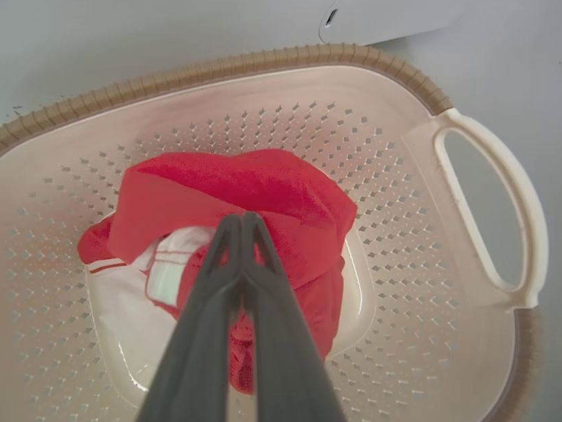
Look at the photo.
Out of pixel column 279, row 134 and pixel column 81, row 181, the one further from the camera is pixel column 279, row 134.
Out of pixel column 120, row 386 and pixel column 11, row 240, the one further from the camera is pixel column 120, row 386.
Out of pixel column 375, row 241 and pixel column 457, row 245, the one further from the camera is pixel column 375, row 241.
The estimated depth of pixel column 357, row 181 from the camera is 30.8 centimeters.
